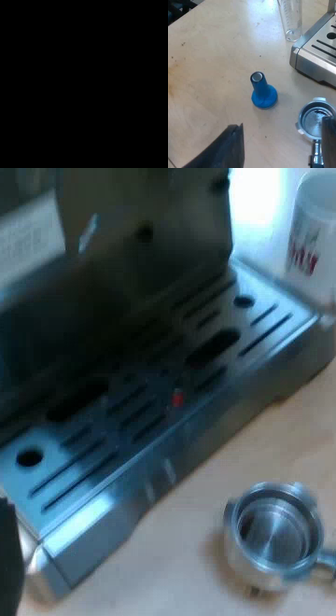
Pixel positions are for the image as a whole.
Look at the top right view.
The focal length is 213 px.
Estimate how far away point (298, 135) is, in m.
0.368
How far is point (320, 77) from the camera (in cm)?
39.1
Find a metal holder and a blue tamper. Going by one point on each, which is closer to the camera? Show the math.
Metal holder: at (317, 119), depth ≈ 33.0 cm
Blue tamper: at (263, 92), depth ≈ 37.6 cm
Comparison: 33.0 < 37.6
Closer to the camera: metal holder
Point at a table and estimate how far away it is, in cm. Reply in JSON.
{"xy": [205, 70], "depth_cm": 48.4}
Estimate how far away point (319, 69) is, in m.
0.381
